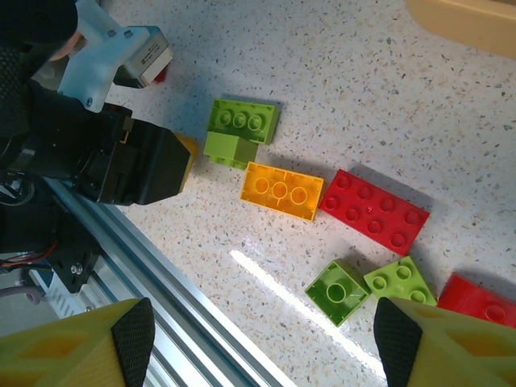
If I put my fingers on the left side of the orange brick at [282, 190], from the camera's view, are they between the orange brick at [282, 190] and the red brick at [375, 211]?
no
If the arm swaps the places of the red brick at [375, 211] and the green brick at [242, 121], which way does the green brick at [242, 121] travel in the image, right or left?
right
Treating the image as a 2D array with row 0 at the bottom, is the red brick at [375, 211] in a lower-numbered row than the green brick at [242, 121]?
yes
